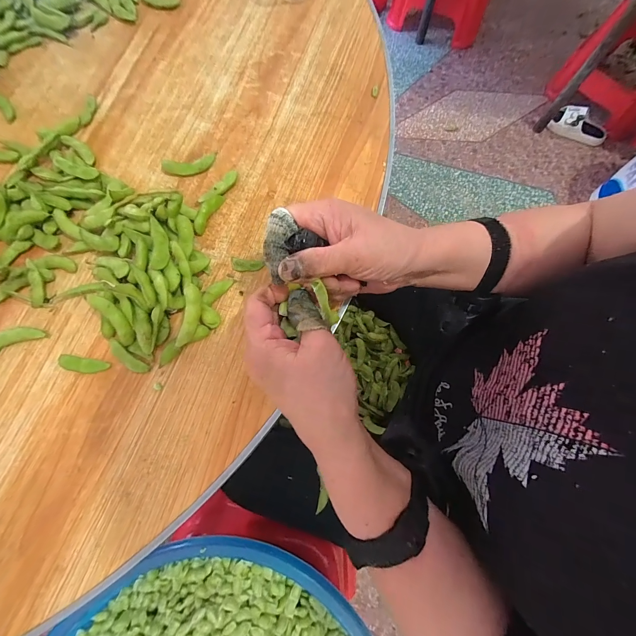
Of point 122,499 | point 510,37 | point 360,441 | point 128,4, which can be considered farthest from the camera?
point 510,37

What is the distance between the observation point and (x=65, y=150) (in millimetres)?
318

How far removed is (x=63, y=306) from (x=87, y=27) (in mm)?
355

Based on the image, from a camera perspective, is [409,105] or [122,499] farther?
[409,105]

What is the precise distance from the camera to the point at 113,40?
0.36m

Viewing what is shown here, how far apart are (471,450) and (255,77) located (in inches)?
17.67

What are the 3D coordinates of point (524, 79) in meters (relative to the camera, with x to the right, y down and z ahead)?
(0.858, -0.988, 1.248)

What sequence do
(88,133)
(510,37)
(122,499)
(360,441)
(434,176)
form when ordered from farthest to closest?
(510,37) > (434,176) > (88,133) > (122,499) > (360,441)

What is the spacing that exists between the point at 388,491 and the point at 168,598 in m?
0.31

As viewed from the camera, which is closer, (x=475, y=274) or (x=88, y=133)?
(x=475, y=274)

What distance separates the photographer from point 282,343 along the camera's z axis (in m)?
0.21

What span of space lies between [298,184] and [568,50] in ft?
5.80

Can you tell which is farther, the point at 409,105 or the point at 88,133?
the point at 409,105

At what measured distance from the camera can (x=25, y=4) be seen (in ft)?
1.16

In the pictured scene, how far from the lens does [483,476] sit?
0.21 metres

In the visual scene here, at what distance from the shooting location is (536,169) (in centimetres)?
114.1

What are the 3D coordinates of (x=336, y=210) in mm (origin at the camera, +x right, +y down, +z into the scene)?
(14, -79, 220)

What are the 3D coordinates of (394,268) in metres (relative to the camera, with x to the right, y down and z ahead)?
(0.056, -0.037, 0.221)

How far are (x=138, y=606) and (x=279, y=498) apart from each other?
191mm

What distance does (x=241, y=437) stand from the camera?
25.6cm

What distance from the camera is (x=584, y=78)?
100.3cm

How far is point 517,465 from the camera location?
0.20 m

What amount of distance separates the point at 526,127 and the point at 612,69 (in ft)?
1.71
